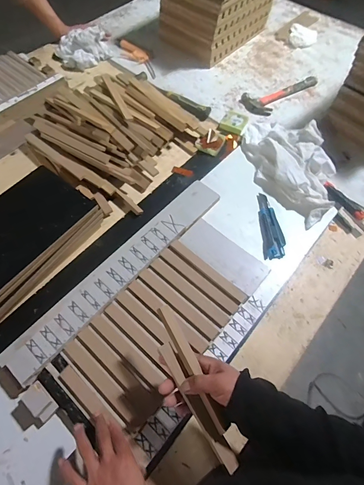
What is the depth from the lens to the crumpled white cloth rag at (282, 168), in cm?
75.6
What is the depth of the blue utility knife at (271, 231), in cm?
68.1
